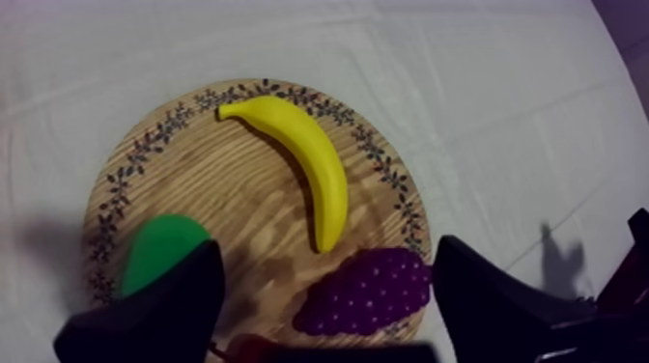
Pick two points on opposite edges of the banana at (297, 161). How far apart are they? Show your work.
Physical size ≈ 14.1 cm
Edges: (250, 98), (345, 223)
Size in pixels = √((345 − 250)² + (223 − 98)²) = 157 px
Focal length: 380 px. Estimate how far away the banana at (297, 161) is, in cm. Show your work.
Depth = focal length × physical size ÷ size in pixels = 380 × 14.1 ÷ 157 = 34.1 cm
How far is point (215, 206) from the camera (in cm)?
31.9
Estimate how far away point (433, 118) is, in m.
0.428
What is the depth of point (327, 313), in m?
0.302
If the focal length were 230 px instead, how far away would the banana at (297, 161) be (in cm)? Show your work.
Depth = focal length × physical size ÷ size in pixels = 230 × 14.1 ÷ 157 = 20.7 cm
